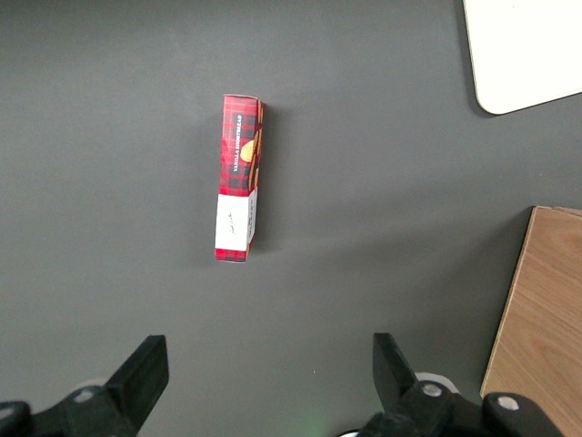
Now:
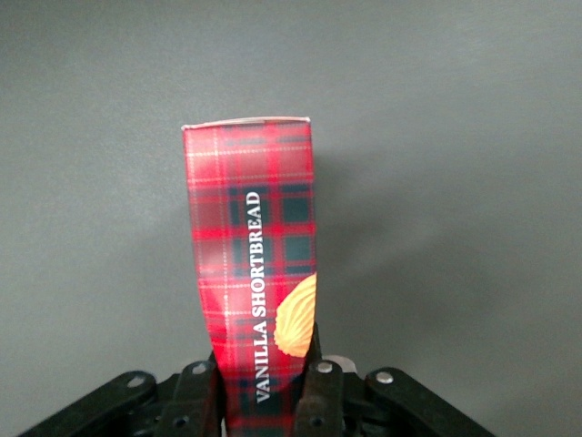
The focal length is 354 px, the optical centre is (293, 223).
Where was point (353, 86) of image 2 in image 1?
[302, 70]
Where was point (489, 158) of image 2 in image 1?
[363, 119]
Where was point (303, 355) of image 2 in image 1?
[247, 161]
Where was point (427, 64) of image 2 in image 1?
[340, 65]
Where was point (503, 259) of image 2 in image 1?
[362, 171]
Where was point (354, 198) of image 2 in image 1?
[293, 126]
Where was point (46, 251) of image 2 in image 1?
[142, 124]
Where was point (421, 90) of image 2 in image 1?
[335, 78]
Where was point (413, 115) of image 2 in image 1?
[329, 90]
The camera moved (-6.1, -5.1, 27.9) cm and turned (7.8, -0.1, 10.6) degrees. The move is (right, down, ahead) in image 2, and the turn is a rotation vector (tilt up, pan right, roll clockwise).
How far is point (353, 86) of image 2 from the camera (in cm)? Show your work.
Same point in image 1: (302, 70)
Lens distortion: small
Without the rotation = (302, 70) rotated by (-7.8, 0.1, -10.6) degrees = (280, 125)
Parallax in x = 280 - 353 = -73 px
Pixels from centre = 280 - 293 = -13 px
Depth = (focal length * move right - pixels from centre * move ahead) / parallax = (354 * (-6.1) - (-13) * 27.9) / (-73) = (-2159.4 - (-362.7)) / (-73) = -1796.7 / (-73) = 24.6 cm
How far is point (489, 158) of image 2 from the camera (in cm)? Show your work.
Same point in image 1: (363, 119)
Lens distortion: small
Without the rotation = (363, 119) rotated by (-7.8, 0.1, -10.6) degrees = (346, 159)
Parallax in x = 346 - 489 = -143 px
Pixels from centre = 346 - 293 = 53 px
Depth = (focal length * move right - pixels from centre * move ahead) / parallax = (354 * (-6.1) - 53 * 27.9) / (-143) = (-2159.4 - 1478.7) / (-143) = -3638.1 / (-143) = 25.4 cm
